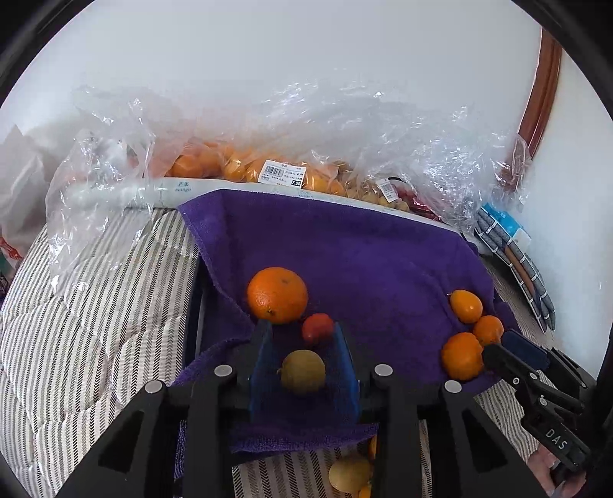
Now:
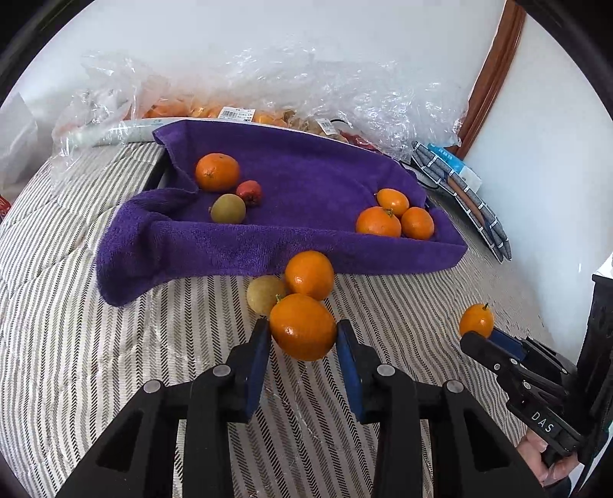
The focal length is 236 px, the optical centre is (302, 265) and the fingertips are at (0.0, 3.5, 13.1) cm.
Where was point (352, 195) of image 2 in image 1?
[425, 303]
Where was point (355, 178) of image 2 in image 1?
[425, 272]
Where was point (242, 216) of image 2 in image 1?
[321, 379]
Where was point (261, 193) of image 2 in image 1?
[333, 330]
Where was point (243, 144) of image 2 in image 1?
[299, 228]
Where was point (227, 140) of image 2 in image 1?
[278, 222]
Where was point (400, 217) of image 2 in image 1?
[474, 325]
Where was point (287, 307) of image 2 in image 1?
out of view
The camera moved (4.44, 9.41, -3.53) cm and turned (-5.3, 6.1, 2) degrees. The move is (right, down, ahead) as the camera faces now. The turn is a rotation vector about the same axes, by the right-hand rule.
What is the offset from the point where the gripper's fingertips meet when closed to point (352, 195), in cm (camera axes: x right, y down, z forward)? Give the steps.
Same point in image 1: (425, 303)
Lens distortion: too large to triangulate
Depth by eye ~ 26.8 cm
Right of the camera ~ 5.9 cm
Down from the camera ~ -8.4 cm
From the fingertips = (right, down, depth) - fingertips = (5.9, -8.4, 26.8) - (0.0, 3.5, 13.1) = (5.9, -11.9, 13.7) cm
If I closed now, would that point be between the fingertips? no
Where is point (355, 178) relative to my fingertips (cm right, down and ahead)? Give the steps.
Same point in image 1: (425, 272)
Lens distortion: too large to triangulate
Depth by eye ~ 29.9 cm
Right of the camera ~ 7.2 cm
Down from the camera ~ -11.9 cm
From the fingertips = (right, down, depth) - fingertips = (7.2, -11.9, 29.9) - (0.0, 3.5, 13.1) = (7.2, -15.4, 16.8) cm
If I closed now, would that point be between the fingertips? no
